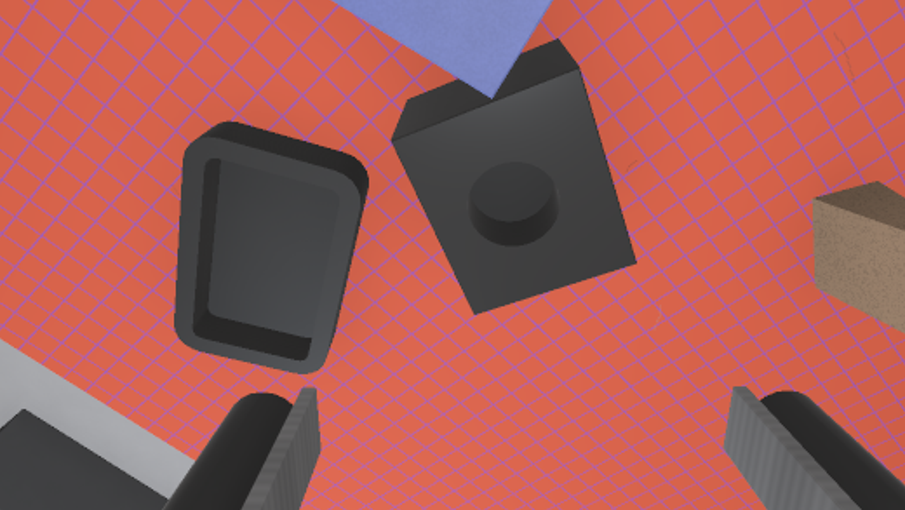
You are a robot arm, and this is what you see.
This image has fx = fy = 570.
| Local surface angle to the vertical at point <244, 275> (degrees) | 90° |
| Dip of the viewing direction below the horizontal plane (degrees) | 60° |
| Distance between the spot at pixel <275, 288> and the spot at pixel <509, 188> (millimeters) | 113 millimetres |
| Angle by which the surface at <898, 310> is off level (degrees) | 71° |
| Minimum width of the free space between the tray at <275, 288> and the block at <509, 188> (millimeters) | 25 millimetres |
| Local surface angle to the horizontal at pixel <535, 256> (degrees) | 0° |
